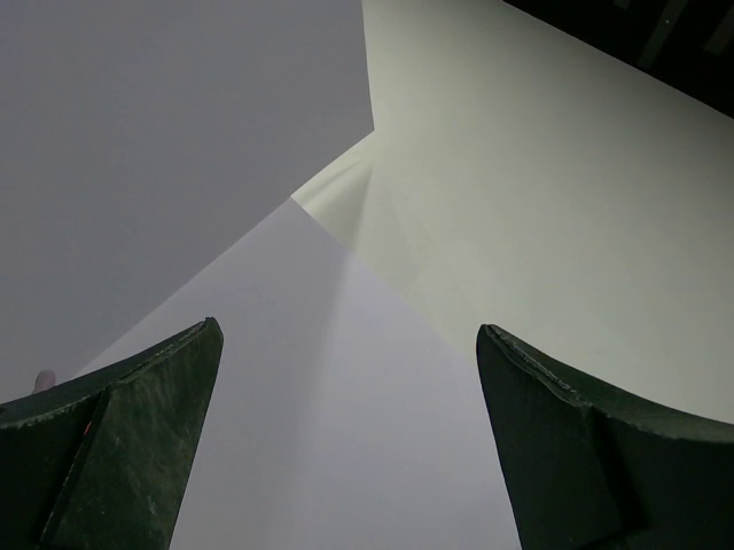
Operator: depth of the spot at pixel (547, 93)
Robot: 1470 mm
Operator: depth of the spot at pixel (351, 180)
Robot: 1351 mm
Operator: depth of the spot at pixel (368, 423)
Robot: 1008 mm
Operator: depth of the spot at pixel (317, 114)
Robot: 1086 mm
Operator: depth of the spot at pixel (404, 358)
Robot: 1075 mm
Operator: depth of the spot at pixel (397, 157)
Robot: 1384 mm
